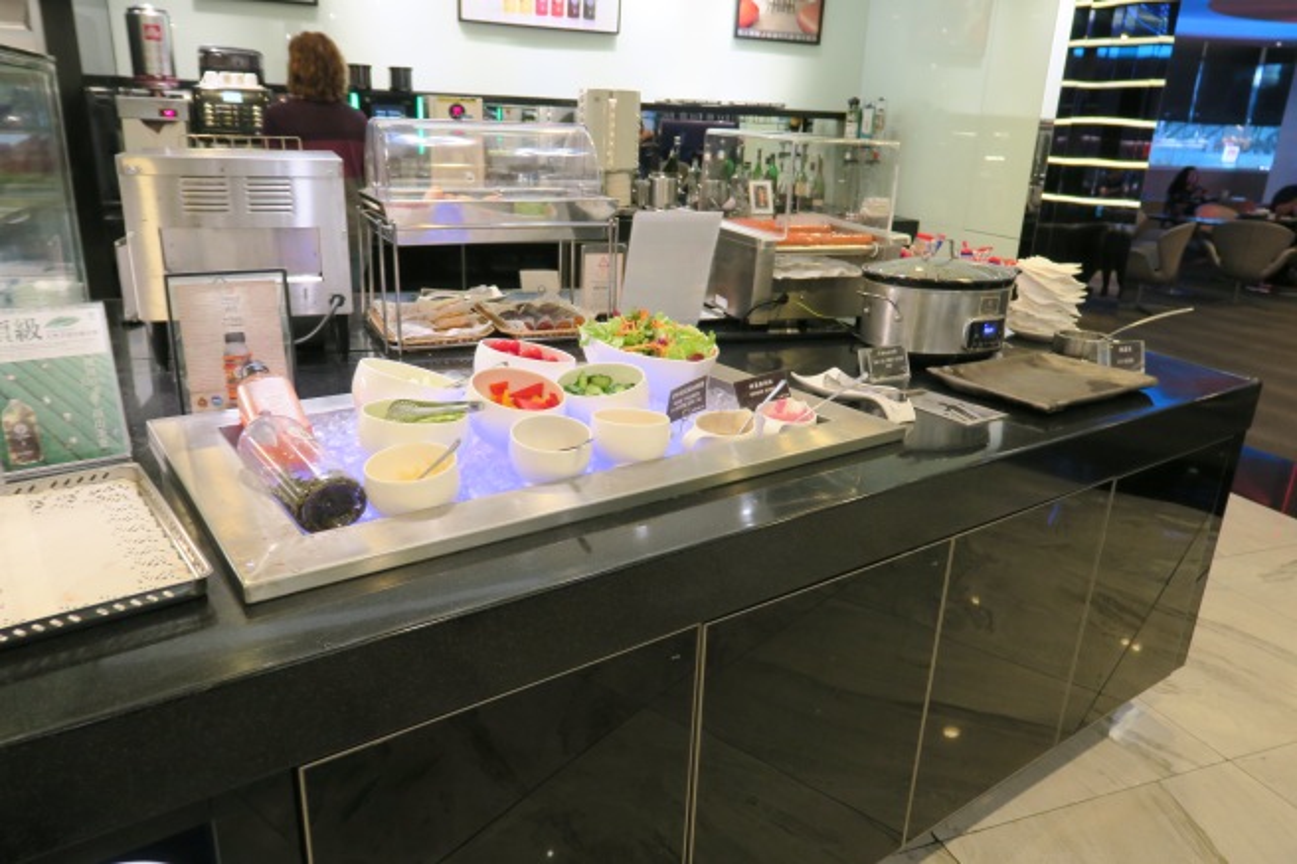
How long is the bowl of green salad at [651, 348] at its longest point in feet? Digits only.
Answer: 0.8
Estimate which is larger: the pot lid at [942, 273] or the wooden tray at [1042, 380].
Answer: wooden tray
